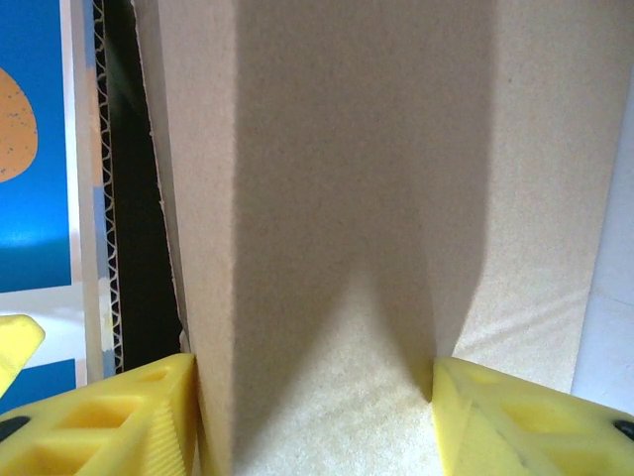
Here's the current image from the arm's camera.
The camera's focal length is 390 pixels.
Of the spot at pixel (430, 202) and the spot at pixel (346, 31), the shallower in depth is the spot at pixel (346, 31).
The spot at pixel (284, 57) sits 5.9 cm from the camera.
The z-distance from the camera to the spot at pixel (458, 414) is 7.9 cm.
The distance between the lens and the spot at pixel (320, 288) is 7.3 cm.
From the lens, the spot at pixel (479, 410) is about 6.9 cm away.
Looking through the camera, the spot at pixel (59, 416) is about 6.6 cm away.
